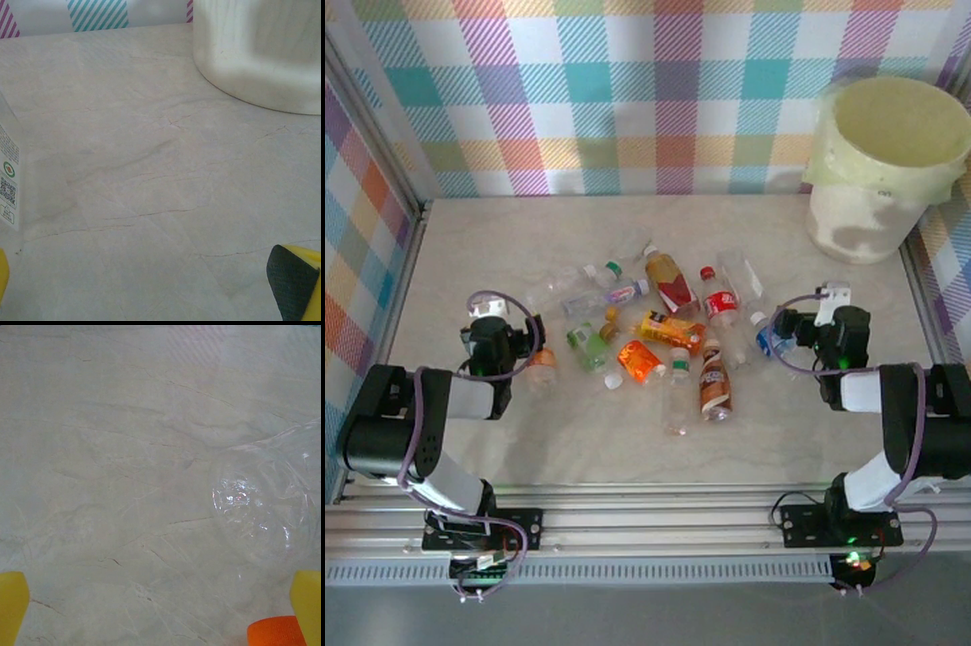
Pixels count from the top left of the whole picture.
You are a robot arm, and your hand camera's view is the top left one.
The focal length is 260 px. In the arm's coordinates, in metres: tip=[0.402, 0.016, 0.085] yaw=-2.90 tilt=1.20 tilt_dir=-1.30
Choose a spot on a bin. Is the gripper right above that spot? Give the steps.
Bin: at (277, 54)
Going straight down, the gripper lands at: (148, 310)
Error right in the image ≈ 0.114 m
Error up in the image ≈ 0.171 m
Image right, in the arm's axes = (cos(yaw), sin(yaw)) = (cos(-2.90), sin(-2.90)) = (-0.971, -0.239)
Image up, in the arm's axes = (-sin(yaw), cos(yaw)) = (0.239, -0.971)
Move = error right × image right + error up × image up = 0.114 × (-0.971, -0.239) + 0.171 × (0.239, -0.971) = (-0.070, -0.193) m
New position = tip + move = (0.402, 0.016) + (-0.070, -0.193) = (0.332, -0.177) m
Distance to move = √((-0.070)² + (-0.193)²) = 0.205 m
Lined up (within 0.02 m)? 0.205 ≥ 0.02, so no
